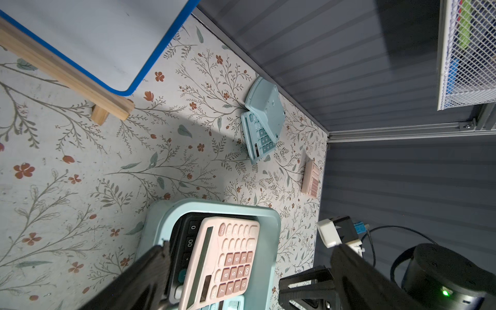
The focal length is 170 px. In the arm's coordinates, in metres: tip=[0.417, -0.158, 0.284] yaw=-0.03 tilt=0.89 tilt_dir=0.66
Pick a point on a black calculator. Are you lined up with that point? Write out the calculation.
Black calculator: pixel (185, 230)
Where the gripper would land if it went straight down: (167, 210)
Offset right in the picture ≈ 0.044 m
Offset up in the picture ≈ -0.044 m
Picture right, in the arm's axes = (cos(yaw), sin(yaw)) = (cos(-0.03), sin(-0.03)) = (1.000, -0.030)
Picture up, in the arm's axes = (-sin(yaw), cos(yaw)) = (0.030, 1.000)
Move = offset right · picture right + offset up · picture up = 0.044 · (1.000, -0.030) + (-0.044) · (0.030, 1.000) = (0.043, -0.045) m
Goal = tip + move = (0.417, -0.158) + (0.043, -0.045) = (0.460, -0.203) m
Length of the move = √(0.043² + (-0.045)²) = 0.062 m
Lined up (within 0.02 m)? 0.062 ≥ 0.02, so no
